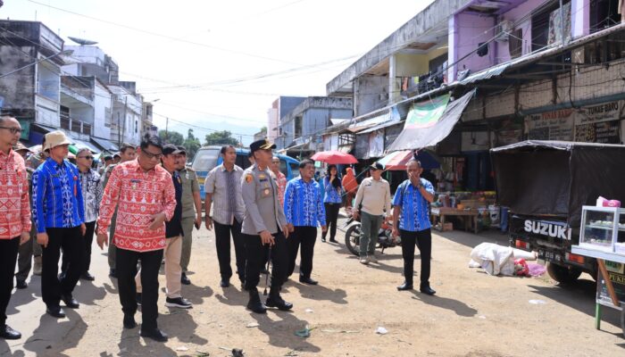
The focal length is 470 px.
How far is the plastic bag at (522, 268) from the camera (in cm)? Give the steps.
Opposite edges: (522, 258), (522, 276)
Real size: about 29.7 cm
Apparent size = 276 - 258 = 18 px
Distance = focal length * real size / apparent size = 470 * 29.7 / 18 = 775.5 cm
